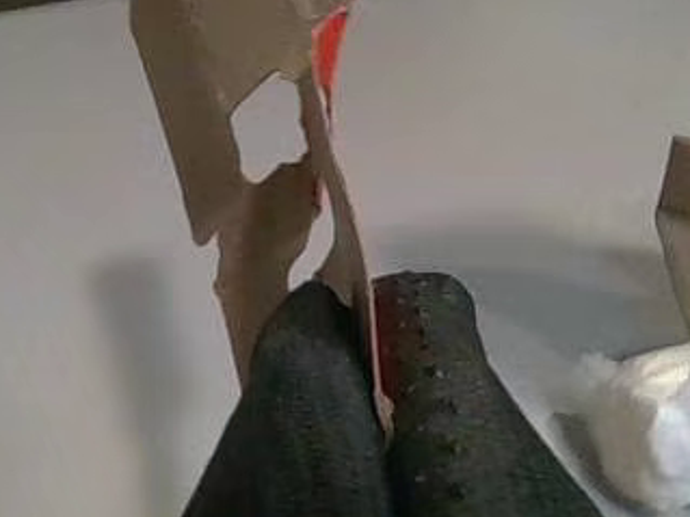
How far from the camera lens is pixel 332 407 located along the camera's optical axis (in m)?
0.068

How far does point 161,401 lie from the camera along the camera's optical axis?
0.267m

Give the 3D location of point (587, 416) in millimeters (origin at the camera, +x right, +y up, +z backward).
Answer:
(74, -49, -277)

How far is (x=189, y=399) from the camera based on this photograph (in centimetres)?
27.0

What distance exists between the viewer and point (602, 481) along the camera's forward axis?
252mm

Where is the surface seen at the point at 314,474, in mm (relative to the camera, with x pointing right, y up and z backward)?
(-2, -15, -62)

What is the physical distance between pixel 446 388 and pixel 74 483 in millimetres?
189

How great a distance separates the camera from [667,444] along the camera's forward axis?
0.749 ft

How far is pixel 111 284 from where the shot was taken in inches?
12.57

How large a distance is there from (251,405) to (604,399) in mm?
201

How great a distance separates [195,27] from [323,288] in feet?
0.181

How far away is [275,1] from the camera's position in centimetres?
11.8

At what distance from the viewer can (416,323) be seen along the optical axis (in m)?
0.083

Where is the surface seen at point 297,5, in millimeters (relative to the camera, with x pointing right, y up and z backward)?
(-6, 33, -116)

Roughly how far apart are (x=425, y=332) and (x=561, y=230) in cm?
32.5

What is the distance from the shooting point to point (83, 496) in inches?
9.10

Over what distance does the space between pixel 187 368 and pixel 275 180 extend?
0.534ft

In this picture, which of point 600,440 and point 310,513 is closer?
point 310,513

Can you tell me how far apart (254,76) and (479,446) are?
0.237 ft
